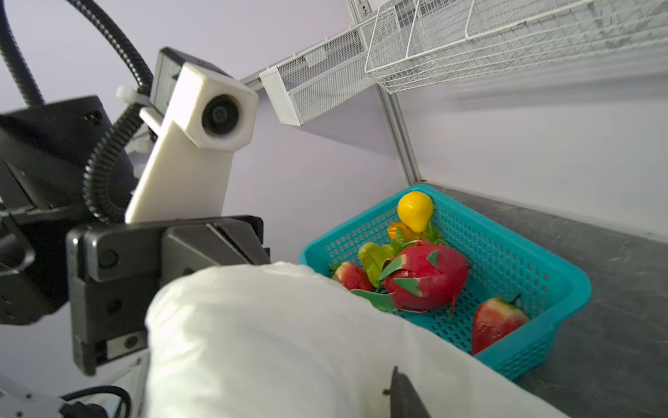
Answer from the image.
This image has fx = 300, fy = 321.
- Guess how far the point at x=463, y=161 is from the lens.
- about 67.5 cm
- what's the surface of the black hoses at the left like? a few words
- ridged, with rings all along
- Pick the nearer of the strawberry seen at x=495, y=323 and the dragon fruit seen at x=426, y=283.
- the strawberry
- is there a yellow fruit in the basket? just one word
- yes
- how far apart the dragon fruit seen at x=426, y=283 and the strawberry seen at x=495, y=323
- about 9.1 cm
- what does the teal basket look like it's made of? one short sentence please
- it looks like it's made of plastic.
